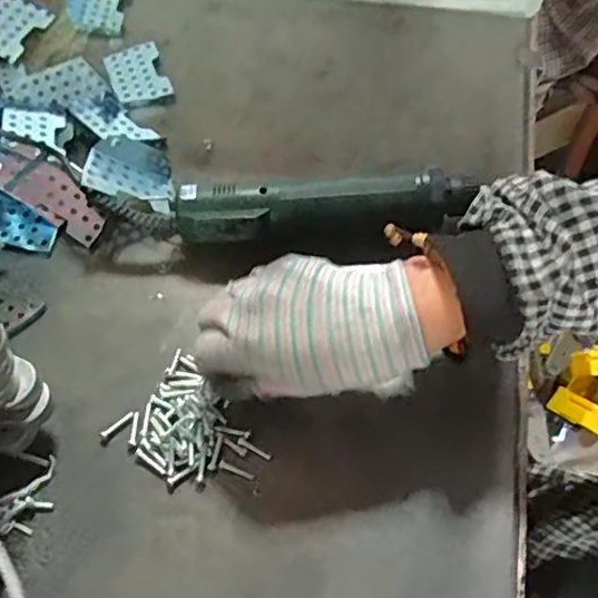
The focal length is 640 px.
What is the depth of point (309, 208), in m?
0.426
